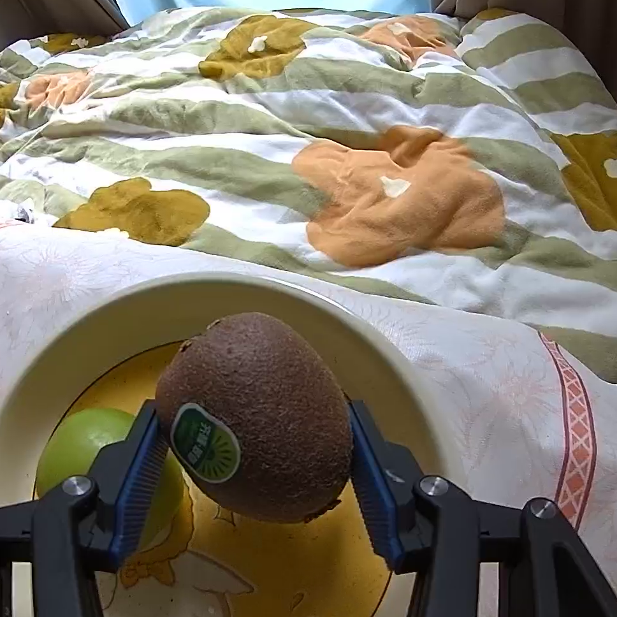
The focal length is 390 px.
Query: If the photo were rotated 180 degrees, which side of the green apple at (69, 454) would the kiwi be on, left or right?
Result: left
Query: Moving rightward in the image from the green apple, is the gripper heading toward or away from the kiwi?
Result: toward
